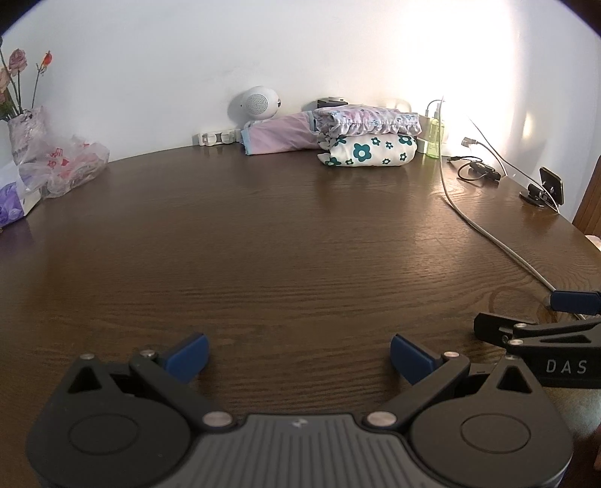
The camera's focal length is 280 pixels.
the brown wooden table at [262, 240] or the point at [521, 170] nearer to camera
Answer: The brown wooden table at [262, 240].
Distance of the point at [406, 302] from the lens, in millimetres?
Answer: Approx. 200 millimetres.
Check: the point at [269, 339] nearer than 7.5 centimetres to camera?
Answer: No.
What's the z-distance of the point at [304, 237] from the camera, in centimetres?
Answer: Approx. 26.8 centimetres.
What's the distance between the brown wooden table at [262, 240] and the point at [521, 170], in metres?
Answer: Approx. 0.942 metres.
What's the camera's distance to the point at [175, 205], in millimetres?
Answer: Approx. 331 millimetres.
